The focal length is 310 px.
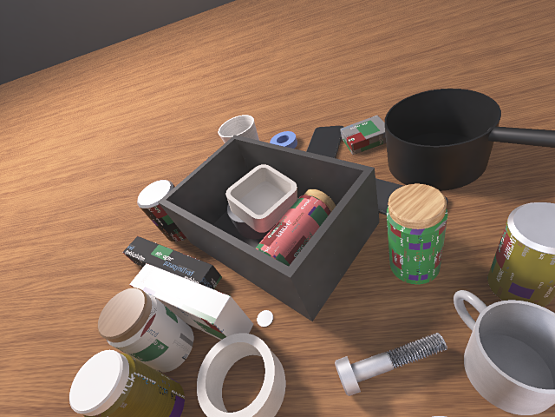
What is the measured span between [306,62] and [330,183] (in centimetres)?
72.8

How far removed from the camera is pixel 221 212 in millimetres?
631

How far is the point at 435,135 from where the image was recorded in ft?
2.001

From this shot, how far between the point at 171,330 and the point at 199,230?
14.6cm

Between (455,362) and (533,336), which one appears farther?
(455,362)

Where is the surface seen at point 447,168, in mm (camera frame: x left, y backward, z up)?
(-268, -480, 63)

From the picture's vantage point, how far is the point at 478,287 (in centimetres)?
39.5

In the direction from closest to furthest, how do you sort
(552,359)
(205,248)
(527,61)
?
(552,359) < (205,248) < (527,61)

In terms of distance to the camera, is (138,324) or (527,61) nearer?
(138,324)

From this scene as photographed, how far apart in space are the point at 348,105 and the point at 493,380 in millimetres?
662

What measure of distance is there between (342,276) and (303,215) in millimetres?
110

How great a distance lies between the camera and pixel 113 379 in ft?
1.019

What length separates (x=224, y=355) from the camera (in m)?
0.398

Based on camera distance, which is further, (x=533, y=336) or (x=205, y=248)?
(x=205, y=248)

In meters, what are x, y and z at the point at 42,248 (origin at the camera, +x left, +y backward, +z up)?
(0.580, -0.752, -0.099)

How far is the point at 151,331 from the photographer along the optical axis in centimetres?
37.8

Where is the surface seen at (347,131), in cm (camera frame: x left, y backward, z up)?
(-15.2, -66.4, 16.7)

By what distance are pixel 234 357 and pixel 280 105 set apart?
702mm

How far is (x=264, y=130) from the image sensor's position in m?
0.827

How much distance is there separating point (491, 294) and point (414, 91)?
53.4 cm

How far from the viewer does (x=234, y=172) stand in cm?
62.5

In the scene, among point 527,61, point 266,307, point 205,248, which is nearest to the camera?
point 266,307

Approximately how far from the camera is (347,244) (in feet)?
1.439
